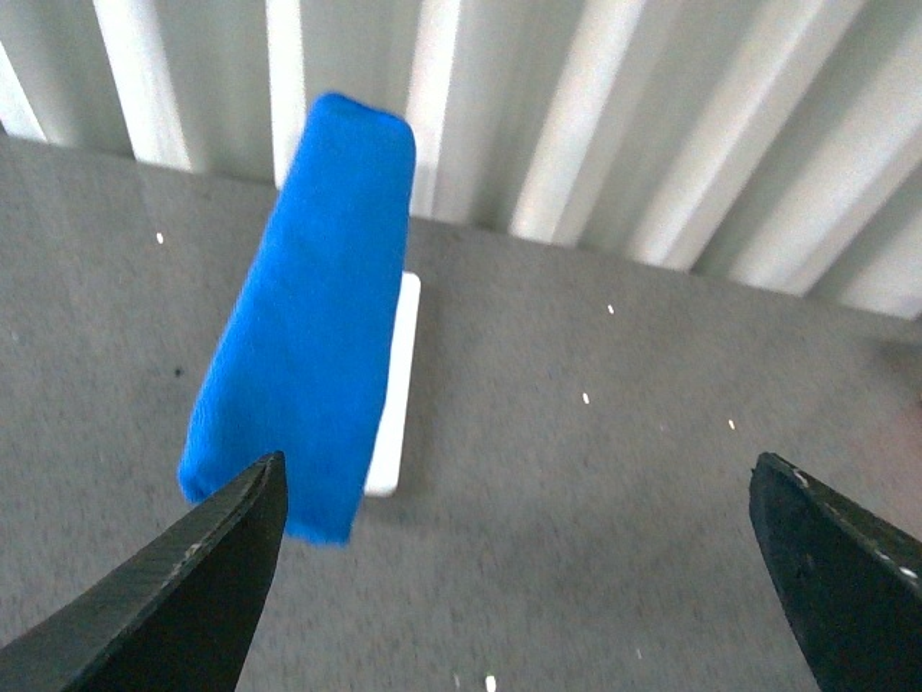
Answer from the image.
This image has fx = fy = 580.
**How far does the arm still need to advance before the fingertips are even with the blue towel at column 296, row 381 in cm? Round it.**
16

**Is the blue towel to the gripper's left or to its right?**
left

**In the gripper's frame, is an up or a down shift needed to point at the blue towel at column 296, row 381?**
down

